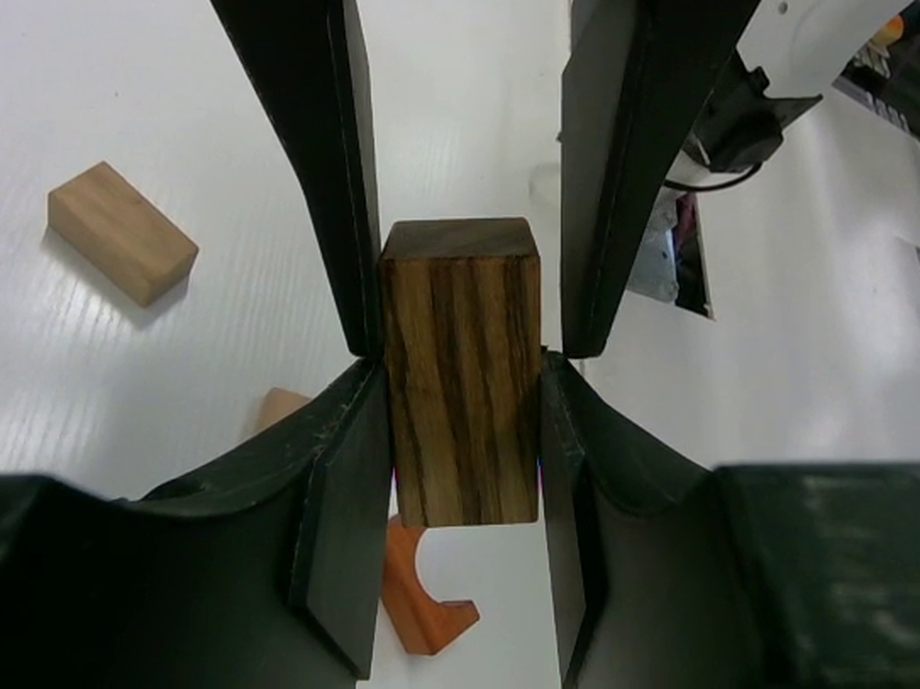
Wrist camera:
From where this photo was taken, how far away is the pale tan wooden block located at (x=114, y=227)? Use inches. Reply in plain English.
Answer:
The pale tan wooden block located at (x=114, y=227) is at a depth of 11.6 inches.
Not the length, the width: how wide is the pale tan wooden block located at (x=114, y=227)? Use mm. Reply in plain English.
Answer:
The pale tan wooden block located at (x=114, y=227) is approximately 38 millimetres in width.
